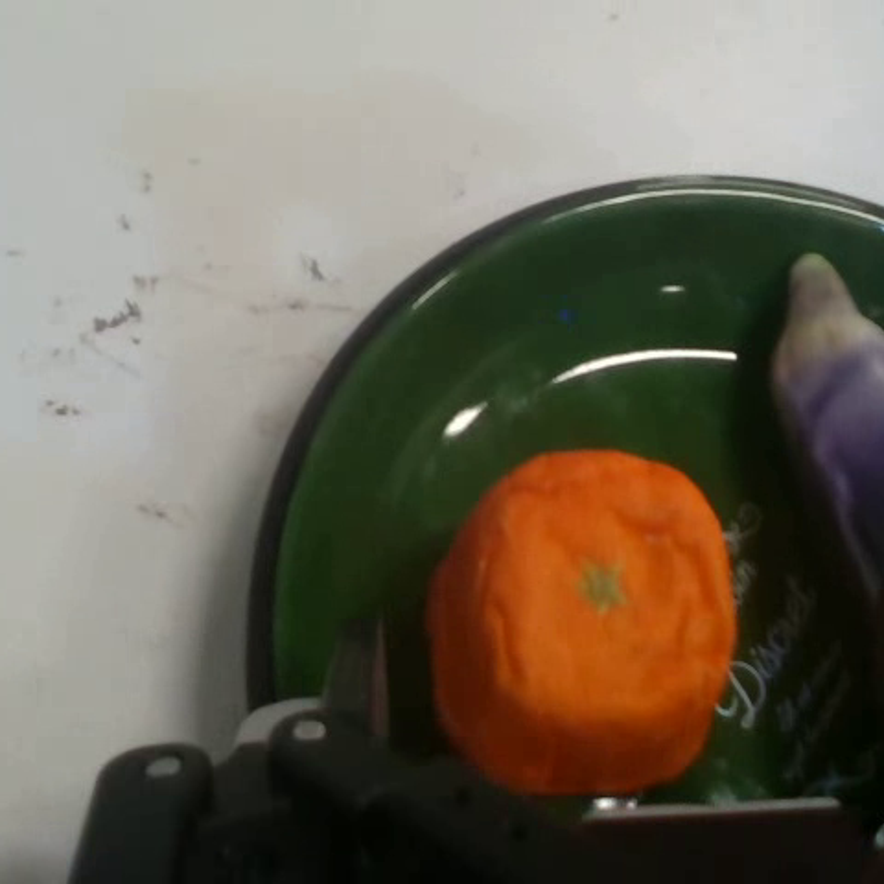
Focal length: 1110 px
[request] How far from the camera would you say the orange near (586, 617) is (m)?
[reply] 0.197 m or so.
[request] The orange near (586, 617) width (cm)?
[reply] My estimate is 5.9 cm.
